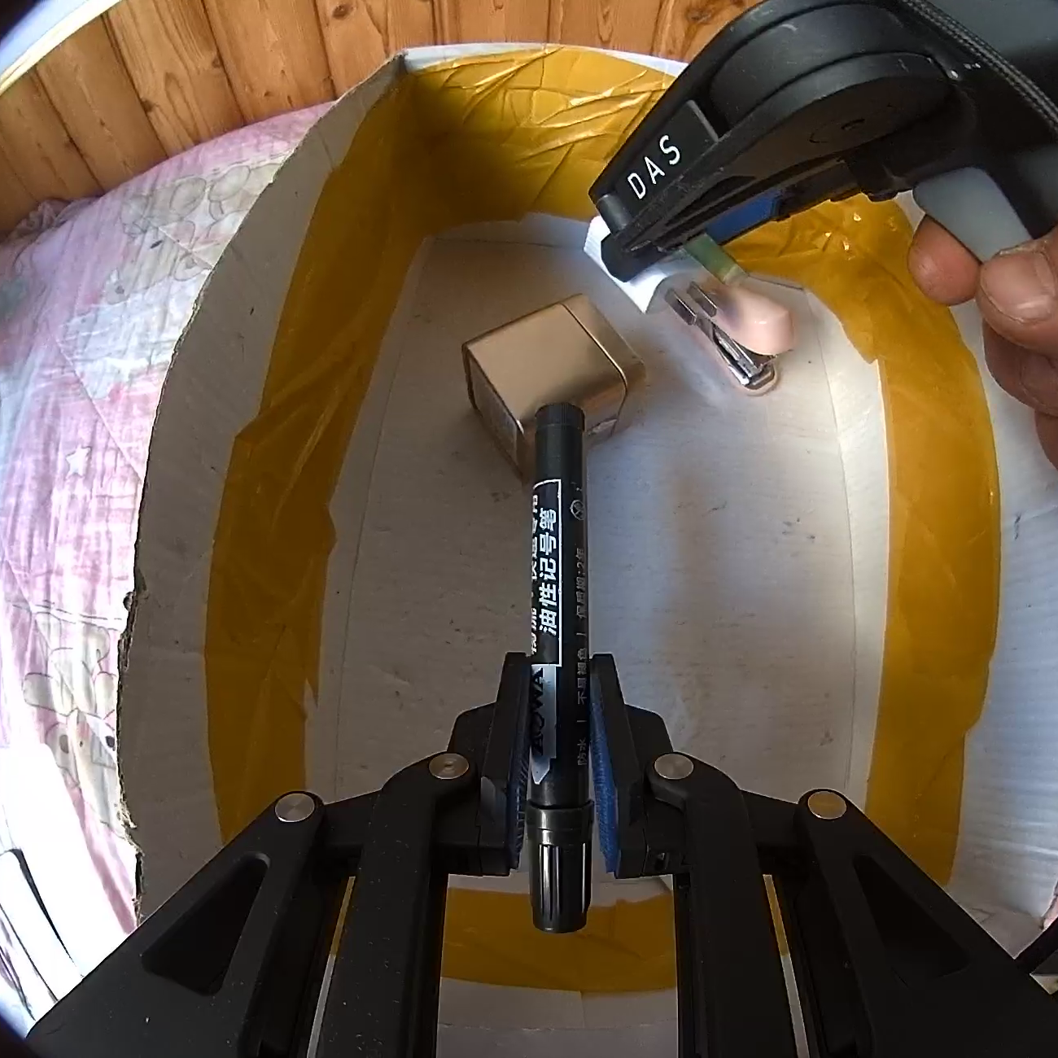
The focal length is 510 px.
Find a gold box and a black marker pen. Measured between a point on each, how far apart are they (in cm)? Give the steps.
Gold box: pixel (553, 383), depth ≈ 15.9 cm
Black marker pen: pixel (557, 587), depth ≈ 11.6 cm
Offset across the image ≈ 6.2 cm
Depth offset = 15.9 - 11.6 = 4.3 cm
Distance = √(offset across the image² + depth offset²) = √(6.2² + 4.3²) = 7.5 cm
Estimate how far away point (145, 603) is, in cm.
7.0
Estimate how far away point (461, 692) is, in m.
0.175
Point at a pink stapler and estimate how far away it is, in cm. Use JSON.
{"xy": [761, 326], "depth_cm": 18.5}
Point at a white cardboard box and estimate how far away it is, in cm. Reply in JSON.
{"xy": [724, 570], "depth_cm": 19.2}
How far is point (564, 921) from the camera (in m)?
0.097
